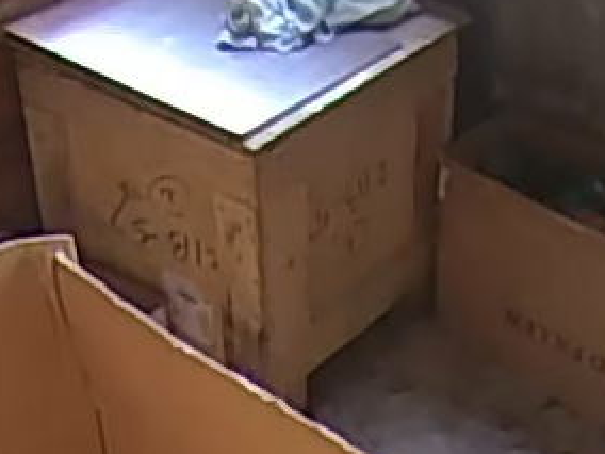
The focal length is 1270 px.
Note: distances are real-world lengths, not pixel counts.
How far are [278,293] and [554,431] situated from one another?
1.672ft

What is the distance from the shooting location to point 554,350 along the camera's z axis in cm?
193.0

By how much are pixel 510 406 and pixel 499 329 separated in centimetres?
12.5

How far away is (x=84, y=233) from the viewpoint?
1.912 metres

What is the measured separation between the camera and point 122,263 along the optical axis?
1.909m

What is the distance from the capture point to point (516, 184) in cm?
187.6

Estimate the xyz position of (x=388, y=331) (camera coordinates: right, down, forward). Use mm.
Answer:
(133, 161, 1952)

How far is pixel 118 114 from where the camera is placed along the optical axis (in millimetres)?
1796

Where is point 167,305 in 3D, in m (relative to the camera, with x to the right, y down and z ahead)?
(-0.199, 0.117, 1.891)

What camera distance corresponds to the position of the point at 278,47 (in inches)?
69.98

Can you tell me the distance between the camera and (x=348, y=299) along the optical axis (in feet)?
6.156

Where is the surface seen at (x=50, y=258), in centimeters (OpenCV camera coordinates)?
(-24.0, 3.1, 122.6)

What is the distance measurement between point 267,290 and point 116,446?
16.68 inches

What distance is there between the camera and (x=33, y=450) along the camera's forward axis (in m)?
1.373

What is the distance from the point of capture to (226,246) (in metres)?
1.645
